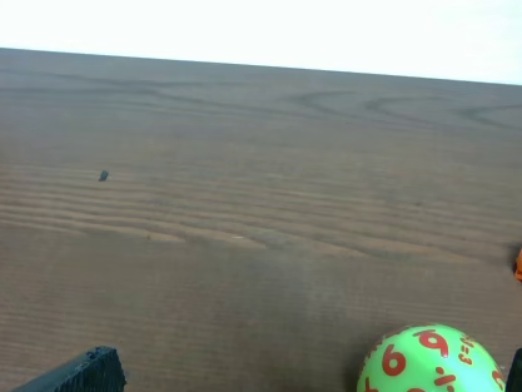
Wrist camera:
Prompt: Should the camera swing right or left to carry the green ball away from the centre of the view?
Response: left

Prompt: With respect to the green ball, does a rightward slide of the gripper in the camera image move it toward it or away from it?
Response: toward it

